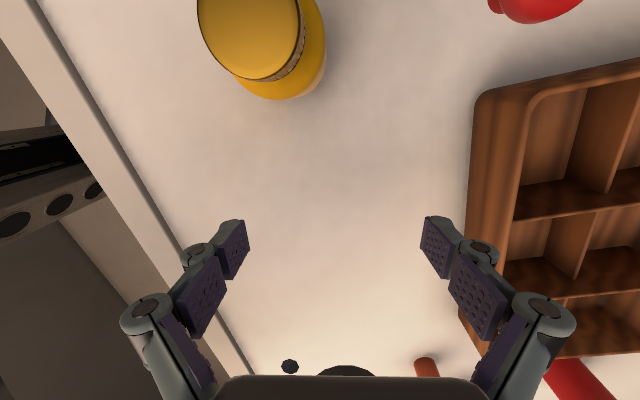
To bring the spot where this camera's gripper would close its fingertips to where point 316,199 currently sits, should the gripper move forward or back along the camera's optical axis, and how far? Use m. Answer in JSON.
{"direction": "forward", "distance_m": 0.078}

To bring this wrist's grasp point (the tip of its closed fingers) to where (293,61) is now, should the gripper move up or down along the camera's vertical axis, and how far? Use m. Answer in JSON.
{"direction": "up", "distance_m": 0.074}

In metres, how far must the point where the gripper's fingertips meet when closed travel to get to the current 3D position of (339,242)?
0.103

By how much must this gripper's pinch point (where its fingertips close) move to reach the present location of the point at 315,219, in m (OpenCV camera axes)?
(-0.013, -0.001, 0.088)

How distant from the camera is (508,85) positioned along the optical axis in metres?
0.163

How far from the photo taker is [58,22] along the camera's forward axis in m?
0.161

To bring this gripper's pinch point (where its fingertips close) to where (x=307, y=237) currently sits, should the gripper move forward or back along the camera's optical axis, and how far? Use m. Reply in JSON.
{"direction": "forward", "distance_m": 0.097}

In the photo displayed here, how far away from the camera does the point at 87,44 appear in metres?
0.167

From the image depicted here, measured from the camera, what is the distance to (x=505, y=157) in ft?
0.489

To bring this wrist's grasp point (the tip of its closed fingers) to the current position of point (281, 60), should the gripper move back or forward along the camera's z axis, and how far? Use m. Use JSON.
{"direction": "back", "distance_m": 0.057}

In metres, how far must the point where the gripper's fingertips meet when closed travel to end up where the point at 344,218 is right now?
0.088

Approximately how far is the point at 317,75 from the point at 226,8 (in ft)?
0.169

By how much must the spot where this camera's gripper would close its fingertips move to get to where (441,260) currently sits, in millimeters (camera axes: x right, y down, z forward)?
(53, 10, -26)

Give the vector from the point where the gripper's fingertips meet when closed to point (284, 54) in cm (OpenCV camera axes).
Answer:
(-2.1, -7.2, -5.8)

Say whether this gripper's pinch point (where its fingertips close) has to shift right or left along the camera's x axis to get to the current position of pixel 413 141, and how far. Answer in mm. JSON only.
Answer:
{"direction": "right", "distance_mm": 71}

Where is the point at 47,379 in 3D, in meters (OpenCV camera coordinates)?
(-1.239, 0.816, 1.022)

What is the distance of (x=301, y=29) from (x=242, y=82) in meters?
0.045

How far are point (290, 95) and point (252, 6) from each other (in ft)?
0.142

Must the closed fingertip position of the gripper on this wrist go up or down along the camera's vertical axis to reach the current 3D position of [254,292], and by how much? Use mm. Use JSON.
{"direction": "down", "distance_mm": 92}

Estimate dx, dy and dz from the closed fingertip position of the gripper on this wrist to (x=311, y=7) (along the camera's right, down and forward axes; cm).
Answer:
(-1.2, -10.4, -4.1)
